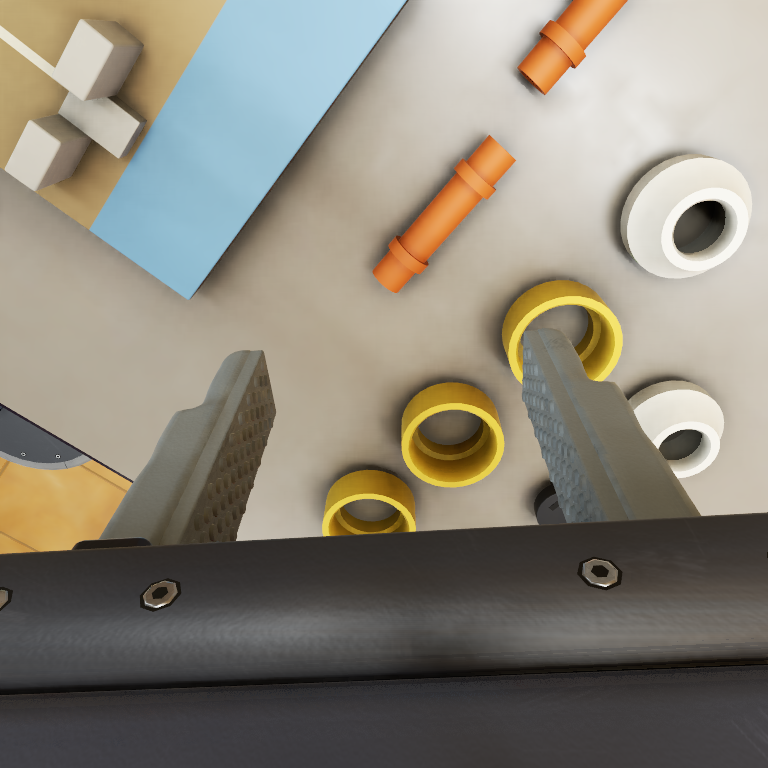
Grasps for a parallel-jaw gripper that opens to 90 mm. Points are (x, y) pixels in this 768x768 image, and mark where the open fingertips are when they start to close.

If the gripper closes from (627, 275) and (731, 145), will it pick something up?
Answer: Yes

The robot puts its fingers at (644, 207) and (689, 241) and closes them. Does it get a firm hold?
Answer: No

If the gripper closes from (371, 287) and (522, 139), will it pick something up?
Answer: Yes

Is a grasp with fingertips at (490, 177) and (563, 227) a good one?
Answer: No

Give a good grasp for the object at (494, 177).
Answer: [[406, 185], [470, 242]]

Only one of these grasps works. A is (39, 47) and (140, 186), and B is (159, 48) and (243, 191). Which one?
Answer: A

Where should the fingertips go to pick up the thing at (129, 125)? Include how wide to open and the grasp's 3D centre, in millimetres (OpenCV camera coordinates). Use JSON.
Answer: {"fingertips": [[39, 68], [158, 162]], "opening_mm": 49, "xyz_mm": [-104, -98, 225]}

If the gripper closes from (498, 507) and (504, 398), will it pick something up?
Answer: No

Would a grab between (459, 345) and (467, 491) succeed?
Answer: Yes

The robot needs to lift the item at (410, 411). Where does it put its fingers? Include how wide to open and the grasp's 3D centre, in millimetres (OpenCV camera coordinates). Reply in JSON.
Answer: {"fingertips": [[381, 432], [520, 415]], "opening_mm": 72, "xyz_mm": [34, 21, 316]}

